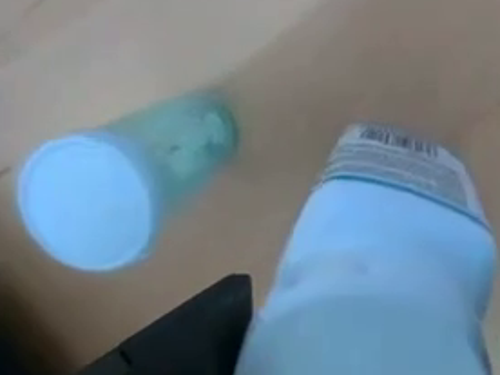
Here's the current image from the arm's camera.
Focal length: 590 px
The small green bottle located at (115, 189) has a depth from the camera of 10.6cm.
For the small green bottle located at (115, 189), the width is 2.5cm.
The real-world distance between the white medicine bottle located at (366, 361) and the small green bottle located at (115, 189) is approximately 5.6cm.
